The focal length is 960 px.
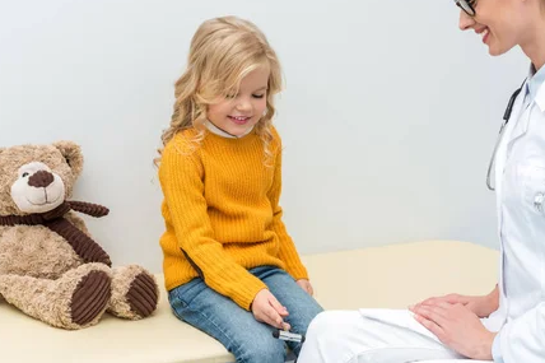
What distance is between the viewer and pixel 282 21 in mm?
2466

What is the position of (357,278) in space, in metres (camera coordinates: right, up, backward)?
(0.21, -0.24, -2.42)

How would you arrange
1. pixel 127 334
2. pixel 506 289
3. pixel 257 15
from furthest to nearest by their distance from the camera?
pixel 257 15 > pixel 127 334 > pixel 506 289

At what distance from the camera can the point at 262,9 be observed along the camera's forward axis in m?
2.43

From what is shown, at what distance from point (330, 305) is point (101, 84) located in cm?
75

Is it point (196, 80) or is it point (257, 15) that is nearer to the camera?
point (196, 80)

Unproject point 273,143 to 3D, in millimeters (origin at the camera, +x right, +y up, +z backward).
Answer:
(1, 87, -2191)

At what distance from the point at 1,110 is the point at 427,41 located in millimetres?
1178

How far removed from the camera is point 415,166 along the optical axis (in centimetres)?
274

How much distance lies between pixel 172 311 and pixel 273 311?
0.95 feet

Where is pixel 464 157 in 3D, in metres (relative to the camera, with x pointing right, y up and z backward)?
(0.56, 0.07, -2.80)

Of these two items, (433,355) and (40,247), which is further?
(40,247)

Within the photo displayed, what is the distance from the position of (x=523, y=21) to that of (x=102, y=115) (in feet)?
3.55

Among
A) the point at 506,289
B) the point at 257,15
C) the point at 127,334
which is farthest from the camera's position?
the point at 257,15

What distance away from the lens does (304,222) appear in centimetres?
261

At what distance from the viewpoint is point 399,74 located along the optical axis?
2659 mm

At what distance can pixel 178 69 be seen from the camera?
2350 millimetres

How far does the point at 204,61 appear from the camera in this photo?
2.05 metres

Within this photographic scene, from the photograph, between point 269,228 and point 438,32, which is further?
point 438,32

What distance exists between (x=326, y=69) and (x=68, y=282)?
93 centimetres

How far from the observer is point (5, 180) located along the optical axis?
212cm

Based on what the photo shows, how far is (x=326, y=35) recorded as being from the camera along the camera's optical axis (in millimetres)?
2534

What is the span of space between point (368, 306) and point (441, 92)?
80 cm
